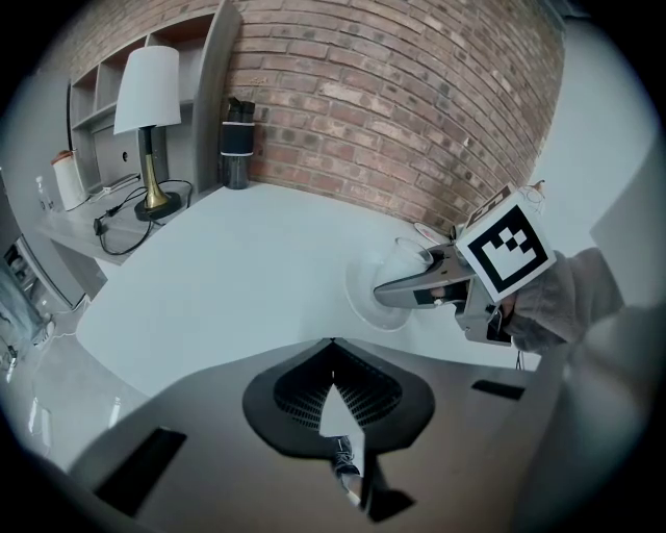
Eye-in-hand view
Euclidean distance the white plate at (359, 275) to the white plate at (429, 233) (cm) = 48.2
